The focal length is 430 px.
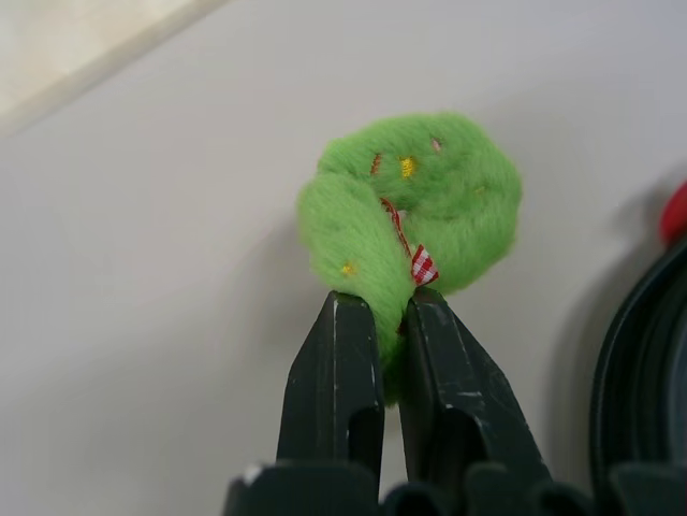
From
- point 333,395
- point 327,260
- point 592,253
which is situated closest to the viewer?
point 333,395

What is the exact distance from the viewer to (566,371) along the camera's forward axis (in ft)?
0.400

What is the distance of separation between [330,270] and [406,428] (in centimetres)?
3.4

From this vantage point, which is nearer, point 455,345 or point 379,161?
point 455,345

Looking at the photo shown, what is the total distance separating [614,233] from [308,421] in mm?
118

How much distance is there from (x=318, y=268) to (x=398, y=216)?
0.083ft

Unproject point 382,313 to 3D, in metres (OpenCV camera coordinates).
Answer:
(0.007, 0.010, 0.079)

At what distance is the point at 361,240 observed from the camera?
0.289ft

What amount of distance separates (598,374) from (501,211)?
0.196ft

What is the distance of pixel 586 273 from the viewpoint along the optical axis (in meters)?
0.128

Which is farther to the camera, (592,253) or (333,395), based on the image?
(592,253)

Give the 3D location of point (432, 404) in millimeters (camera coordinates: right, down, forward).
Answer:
(13, 22, 63)

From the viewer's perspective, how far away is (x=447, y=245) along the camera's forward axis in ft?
0.319

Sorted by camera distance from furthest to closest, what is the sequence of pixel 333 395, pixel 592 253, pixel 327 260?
pixel 592 253 > pixel 327 260 > pixel 333 395

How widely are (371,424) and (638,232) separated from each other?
11.5 centimetres

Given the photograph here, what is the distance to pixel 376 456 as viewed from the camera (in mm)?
67

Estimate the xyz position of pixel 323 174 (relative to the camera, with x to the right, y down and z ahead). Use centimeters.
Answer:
(-0.5, -2.0, 10.1)

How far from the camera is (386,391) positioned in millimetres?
81

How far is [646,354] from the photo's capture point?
12.0 centimetres

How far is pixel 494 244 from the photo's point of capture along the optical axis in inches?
3.92

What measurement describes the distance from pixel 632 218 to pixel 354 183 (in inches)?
3.74

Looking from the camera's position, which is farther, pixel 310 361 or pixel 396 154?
pixel 396 154

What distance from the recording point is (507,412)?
0.207 ft
